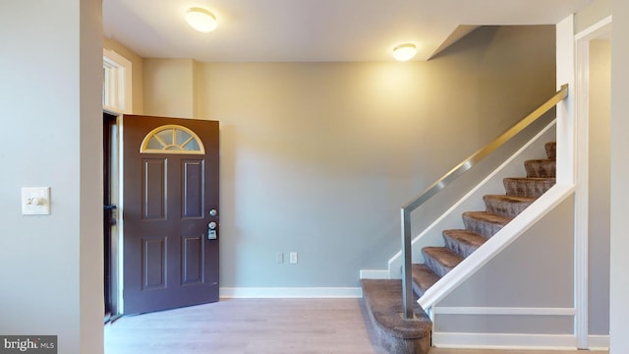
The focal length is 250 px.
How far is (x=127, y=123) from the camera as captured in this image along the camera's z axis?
240 cm

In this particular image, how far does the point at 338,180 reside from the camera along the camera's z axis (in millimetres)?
2820

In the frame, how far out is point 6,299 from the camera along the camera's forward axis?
1.11 metres

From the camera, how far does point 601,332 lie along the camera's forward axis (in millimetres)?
1879

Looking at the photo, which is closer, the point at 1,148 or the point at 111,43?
the point at 1,148

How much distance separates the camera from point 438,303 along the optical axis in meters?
1.92

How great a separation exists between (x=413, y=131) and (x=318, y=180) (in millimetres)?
1166

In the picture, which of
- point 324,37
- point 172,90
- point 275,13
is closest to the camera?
point 275,13

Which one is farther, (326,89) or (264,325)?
(326,89)

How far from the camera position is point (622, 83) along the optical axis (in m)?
1.05

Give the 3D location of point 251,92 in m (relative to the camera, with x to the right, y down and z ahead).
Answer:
(-0.70, -0.93, 2.82)

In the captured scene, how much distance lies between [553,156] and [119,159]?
13.8ft

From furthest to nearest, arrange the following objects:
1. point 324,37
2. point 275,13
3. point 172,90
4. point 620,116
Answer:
point 172,90, point 324,37, point 275,13, point 620,116

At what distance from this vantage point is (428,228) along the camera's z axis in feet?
9.03

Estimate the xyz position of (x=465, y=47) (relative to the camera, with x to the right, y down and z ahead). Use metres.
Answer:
(1.62, -1.39, 2.74)

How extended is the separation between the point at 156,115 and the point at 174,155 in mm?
549

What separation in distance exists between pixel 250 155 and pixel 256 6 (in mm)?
1422

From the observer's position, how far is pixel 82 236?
1.14m

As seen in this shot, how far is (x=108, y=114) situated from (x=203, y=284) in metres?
1.89

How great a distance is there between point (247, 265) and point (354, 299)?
1.22 meters

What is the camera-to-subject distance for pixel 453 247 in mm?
2443

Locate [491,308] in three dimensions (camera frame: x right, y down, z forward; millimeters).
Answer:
(1326, 981, 1906)

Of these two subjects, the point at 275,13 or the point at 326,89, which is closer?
the point at 275,13
